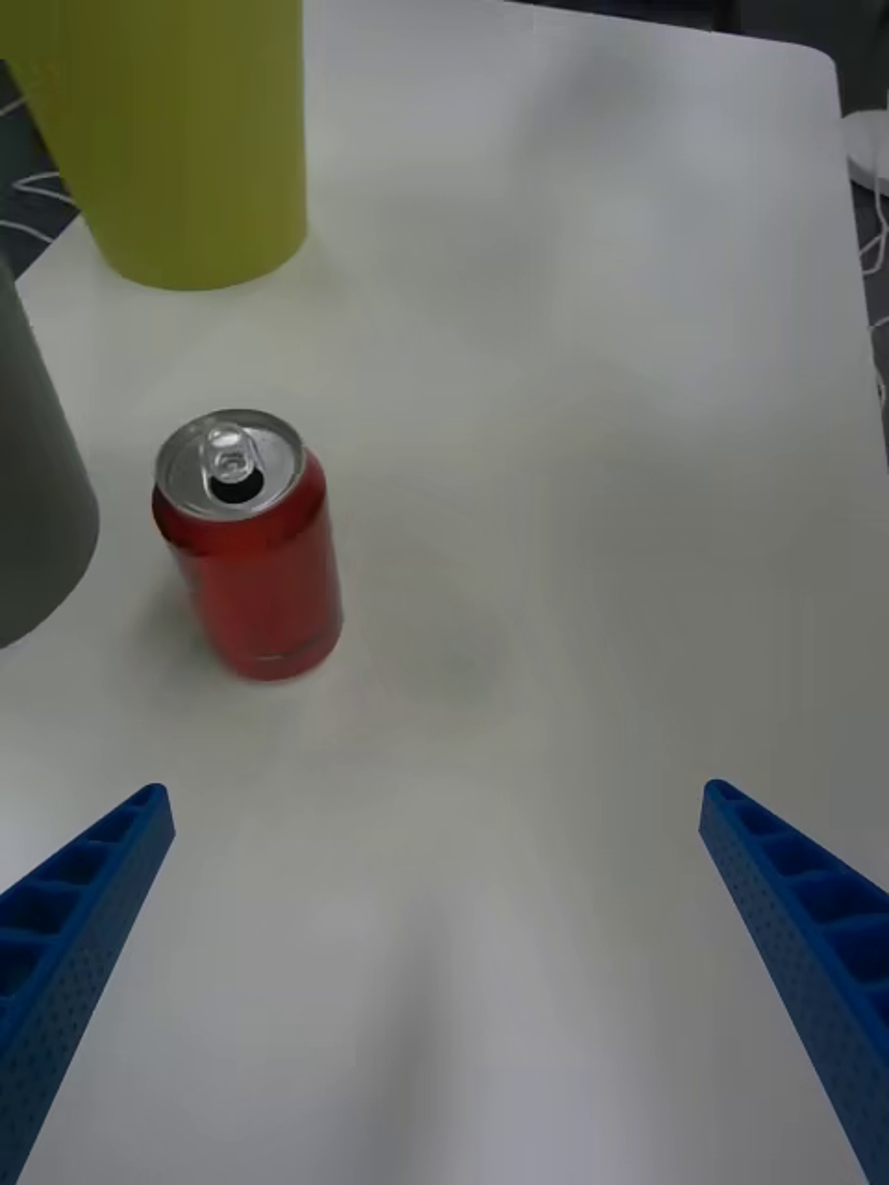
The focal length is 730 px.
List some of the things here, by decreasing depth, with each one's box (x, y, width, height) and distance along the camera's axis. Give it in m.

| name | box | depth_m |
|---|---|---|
| yellow-green bin | [0, 0, 306, 289] | 0.423 |
| red soda can | [152, 409, 191, 271] | 0.263 |

